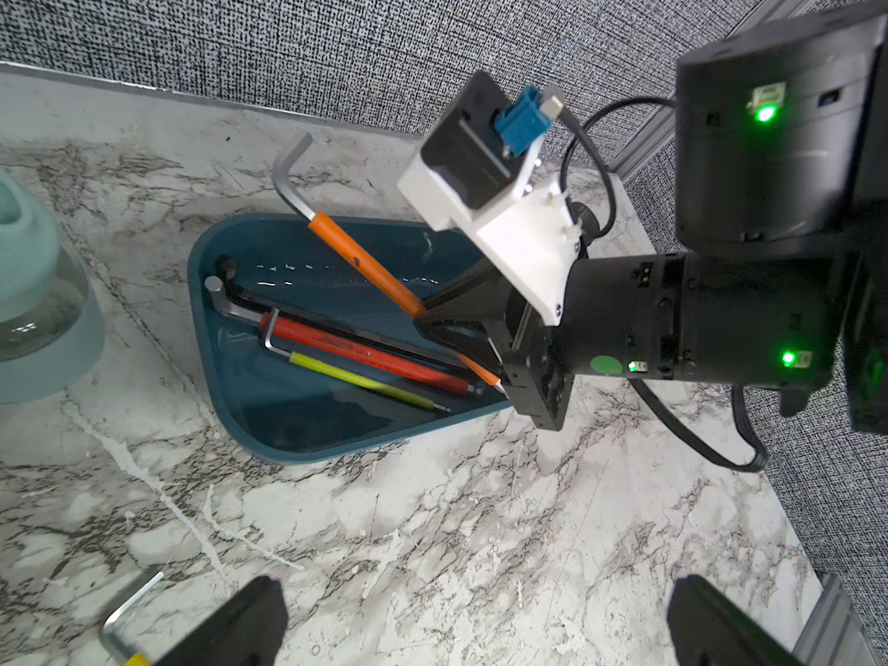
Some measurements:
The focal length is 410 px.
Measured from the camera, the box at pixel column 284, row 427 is 288 millimeters away.
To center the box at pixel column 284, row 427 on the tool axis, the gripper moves 131 millimeters to the left and 80 millimeters down.
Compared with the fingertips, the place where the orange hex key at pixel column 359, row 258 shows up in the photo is higher.
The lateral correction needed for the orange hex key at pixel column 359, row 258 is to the left.
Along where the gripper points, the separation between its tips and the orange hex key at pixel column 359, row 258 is 143 millimeters.
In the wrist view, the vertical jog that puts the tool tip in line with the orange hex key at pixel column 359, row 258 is 40 millimeters up.
